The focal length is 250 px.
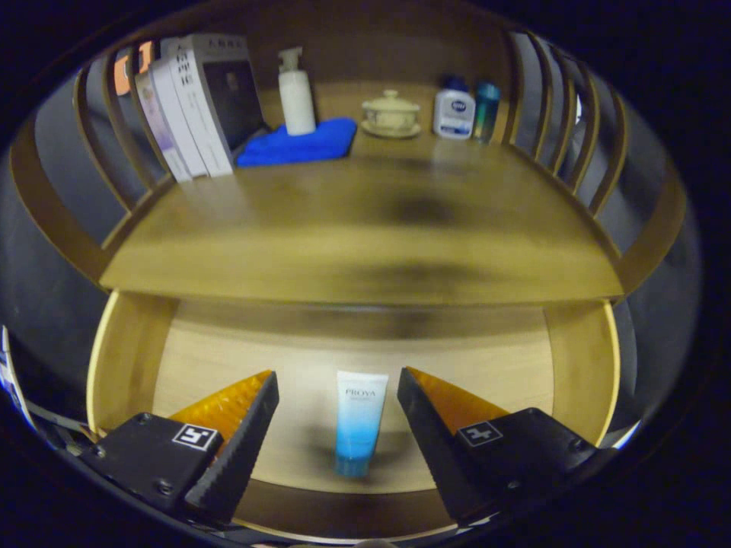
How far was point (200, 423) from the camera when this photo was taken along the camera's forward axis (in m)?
0.064

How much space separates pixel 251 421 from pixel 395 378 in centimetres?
15.3

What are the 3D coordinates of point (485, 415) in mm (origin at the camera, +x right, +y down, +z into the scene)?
(54, 69, 79)

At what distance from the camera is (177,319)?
0.236m

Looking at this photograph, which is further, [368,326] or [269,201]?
[368,326]

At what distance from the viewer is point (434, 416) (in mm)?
86

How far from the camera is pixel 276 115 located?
0.975 ft

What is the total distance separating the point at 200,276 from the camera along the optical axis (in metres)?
0.143

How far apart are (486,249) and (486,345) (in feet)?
0.422

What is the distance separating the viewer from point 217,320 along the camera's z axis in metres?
0.240

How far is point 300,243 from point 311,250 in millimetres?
12

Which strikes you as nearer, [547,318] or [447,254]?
[447,254]

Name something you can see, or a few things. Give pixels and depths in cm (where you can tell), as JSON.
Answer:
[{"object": "white-and-blue tube", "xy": [359, 422]}, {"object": "blue cloth", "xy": [298, 144], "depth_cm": 24.3}, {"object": "saucer", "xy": [392, 133], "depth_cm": 28.2}, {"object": "white pump bottle", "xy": [296, 95]}, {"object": "drawer", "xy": [576, 365]}, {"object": "countertop", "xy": [363, 243], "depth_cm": 16.1}]

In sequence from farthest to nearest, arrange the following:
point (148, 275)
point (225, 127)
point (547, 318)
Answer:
point (547, 318)
point (225, 127)
point (148, 275)

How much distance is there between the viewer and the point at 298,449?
6.15 inches

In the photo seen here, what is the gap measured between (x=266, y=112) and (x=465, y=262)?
39.3cm

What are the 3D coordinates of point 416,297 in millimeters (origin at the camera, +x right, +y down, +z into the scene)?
(29, 15, 136)

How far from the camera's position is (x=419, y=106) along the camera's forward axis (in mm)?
291
